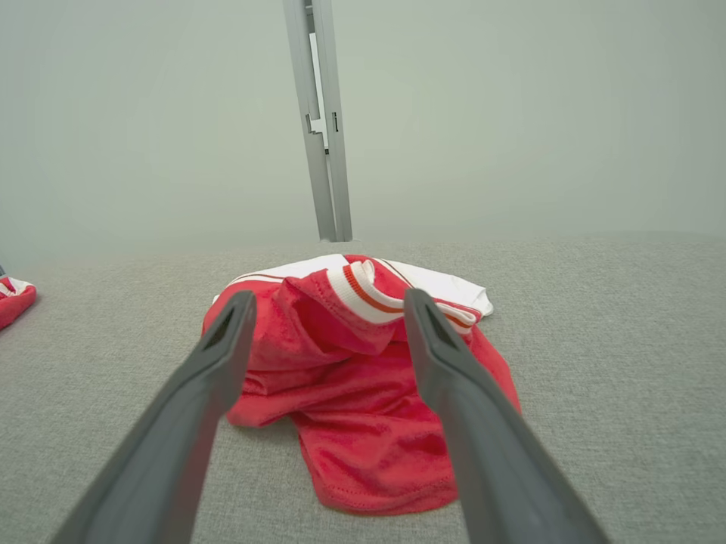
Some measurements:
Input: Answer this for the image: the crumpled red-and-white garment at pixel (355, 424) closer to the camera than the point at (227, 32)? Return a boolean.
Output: True
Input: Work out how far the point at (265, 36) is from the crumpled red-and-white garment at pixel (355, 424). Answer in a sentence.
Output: Going straight from the point at (265, 36) to the crumpled red-and-white garment at pixel (355, 424) covers 696 mm.
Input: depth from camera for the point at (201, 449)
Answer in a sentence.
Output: The distance between the lens and the point at (201, 449) is 67 mm.
